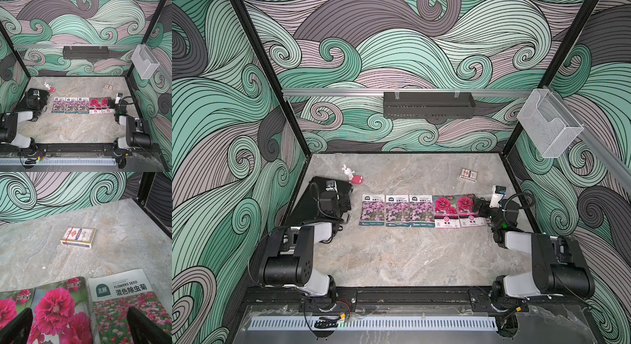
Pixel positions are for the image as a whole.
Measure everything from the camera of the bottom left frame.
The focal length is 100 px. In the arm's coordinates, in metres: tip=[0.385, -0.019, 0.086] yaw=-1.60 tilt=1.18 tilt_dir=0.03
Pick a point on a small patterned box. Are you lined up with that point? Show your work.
Small patterned box: at (78, 237)
Going straight down, the gripper lands at: (84, 325)
Error right in the picture ~ -0.007 m
Error up in the picture ~ 0.187 m
Picture right, in the arm's axes = (cos(yaw), sin(yaw)) = (cos(-1.60), sin(-1.60)) = (-0.029, -1.000)
Picture up, in the arm's axes = (-sin(yaw), cos(yaw)) = (1.000, -0.029)
Move = error right * picture right + error up * picture up = -0.007 * (-0.029, -1.000) + 0.187 * (1.000, -0.029) = (0.187, 0.002) m
Goal = tip + move = (0.385, -0.019) + (0.187, 0.002) = (0.572, -0.017) m
Distance to move = sqrt(0.187**2 + 0.002**2) = 0.187 m
Lined up (within 0.02 m)? 0.187 >= 0.02, so no
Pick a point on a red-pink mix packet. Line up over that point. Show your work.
Red-pink mix packet: at (115, 312)
Going straight down, the gripper lands at: (84, 325)
Error right in the picture ~ 0.052 m
Error up in the picture ~ 0.017 m
Picture right, in the arm's axes = (cos(yaw), sin(yaw)) = (cos(-1.60), sin(-1.60)) = (-0.029, -1.000)
Picture up, in the arm's axes = (-sin(yaw), cos(yaw)) = (1.000, -0.029)
Move = error right * picture right + error up * picture up = 0.052 * (-0.029, -1.000) + 0.017 * (1.000, -0.029) = (0.015, -0.052) m
Goal = tip + move = (0.385, -0.019) + (0.015, -0.052) = (0.400, -0.071) m
Distance to move = sqrt(0.015**2 + (-0.052)**2) = 0.054 m
Lined up before the move (within 0.02 m)? 0.054 >= 0.02, so no
